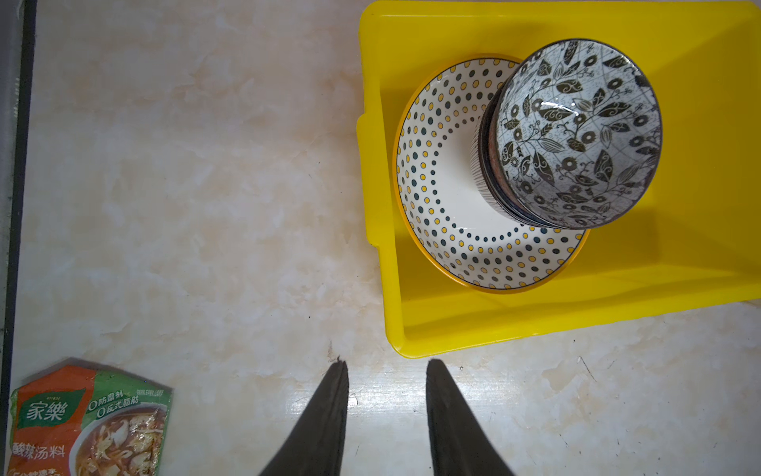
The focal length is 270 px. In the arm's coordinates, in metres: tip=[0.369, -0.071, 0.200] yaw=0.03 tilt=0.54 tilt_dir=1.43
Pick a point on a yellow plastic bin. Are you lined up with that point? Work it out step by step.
Yellow plastic bin: at (677, 256)
Where the gripper would land: (363, 292)
Gap right in the picture: about 0.364 m
Gap up in the picture: about 0.031 m
Picture right, in the arm's axes = (cos(yaw), sin(yaw)) = (cos(0.03), sin(0.03)) = (1.000, 0.030)
Picture up, in the arm's axes = (-sin(yaw), cos(yaw)) = (-0.030, 1.000)
Move = gap right * picture right + gap up * picture up = 0.364 * (1.000, 0.030) + 0.031 * (-0.030, 1.000) = (0.363, 0.042) m
Target = tip + move = (0.369, -0.071) + (0.363, 0.042) = (0.732, -0.029) m
Length of the move = sqrt(0.363^2 + 0.042^2) = 0.365 m
Lined up (within 0.02 m)? 0.365 >= 0.02, so no
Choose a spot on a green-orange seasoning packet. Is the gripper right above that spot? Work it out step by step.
Green-orange seasoning packet: at (88, 417)
Where the gripper would land: (363, 292)
Gap right in the picture: about -0.245 m
Gap up in the picture: about -0.096 m
Picture right, in the arm's axes = (cos(yaw), sin(yaw)) = (cos(0.03), sin(0.03)) = (1.000, 0.030)
Picture up, in the arm's axes = (-sin(yaw), cos(yaw)) = (-0.030, 1.000)
Move = gap right * picture right + gap up * picture up = -0.245 * (1.000, 0.030) + (-0.096) * (-0.030, 1.000) = (-0.242, -0.103) m
Target = tip + move = (0.369, -0.071) + (-0.242, -0.103) = (0.127, -0.174) m
Length of the move = sqrt((-0.242)^2 + (-0.103)^2) = 0.263 m
Lined up (within 0.02 m)? 0.263 >= 0.02, so no
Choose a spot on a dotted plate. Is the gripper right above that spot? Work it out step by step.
Dotted plate: at (495, 253)
Where the gripper would land: (363, 292)
Gap right in the picture: about 0.128 m
Gap up in the picture: about 0.038 m
Picture right, in the arm's axes = (cos(yaw), sin(yaw)) = (cos(0.03), sin(0.03)) = (1.000, 0.030)
Picture up, in the arm's axes = (-sin(yaw), cos(yaw)) = (-0.030, 1.000)
Move = gap right * picture right + gap up * picture up = 0.128 * (1.000, 0.030) + 0.038 * (-0.030, 1.000) = (0.127, 0.042) m
Target = tip + move = (0.369, -0.071) + (0.127, 0.042) = (0.496, -0.029) m
Length of the move = sqrt(0.127^2 + 0.042^2) = 0.134 m
Lined up (within 0.02 m)? 0.134 >= 0.02, so no
